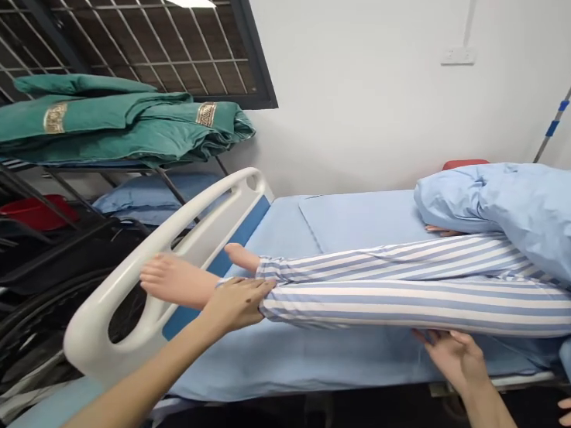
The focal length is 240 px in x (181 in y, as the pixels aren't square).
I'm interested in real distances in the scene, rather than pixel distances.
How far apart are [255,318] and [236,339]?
283 millimetres

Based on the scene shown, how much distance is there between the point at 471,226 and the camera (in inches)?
24.74

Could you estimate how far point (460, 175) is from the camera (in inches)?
25.78

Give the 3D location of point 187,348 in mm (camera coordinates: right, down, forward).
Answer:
(-111, 221, 379)

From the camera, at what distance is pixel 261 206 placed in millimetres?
1129

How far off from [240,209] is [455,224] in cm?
74.9

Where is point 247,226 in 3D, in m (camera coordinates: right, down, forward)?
(-0.122, 0.058, 1.001)

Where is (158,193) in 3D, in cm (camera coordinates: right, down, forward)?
(-63.2, -15.4, 160.0)

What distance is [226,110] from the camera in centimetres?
121.9

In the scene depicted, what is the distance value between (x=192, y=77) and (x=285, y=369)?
1.791m

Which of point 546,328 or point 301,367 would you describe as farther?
point 301,367

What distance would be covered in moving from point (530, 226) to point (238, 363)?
73.2cm

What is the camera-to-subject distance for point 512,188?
450 millimetres

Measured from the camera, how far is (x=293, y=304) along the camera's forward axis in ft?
1.412

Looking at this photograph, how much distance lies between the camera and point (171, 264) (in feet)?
1.567

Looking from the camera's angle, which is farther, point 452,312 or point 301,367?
point 301,367

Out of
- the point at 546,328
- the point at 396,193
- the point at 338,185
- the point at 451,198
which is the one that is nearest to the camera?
the point at 546,328

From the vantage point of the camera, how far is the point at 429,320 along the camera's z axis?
0.355 metres

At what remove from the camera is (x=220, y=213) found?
34.23 inches

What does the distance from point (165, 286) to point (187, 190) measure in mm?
1391

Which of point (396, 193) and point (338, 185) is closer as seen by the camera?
point (396, 193)

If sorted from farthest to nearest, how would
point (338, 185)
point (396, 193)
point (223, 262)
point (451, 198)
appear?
1. point (338, 185)
2. point (396, 193)
3. point (223, 262)
4. point (451, 198)

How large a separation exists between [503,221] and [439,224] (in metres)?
0.292
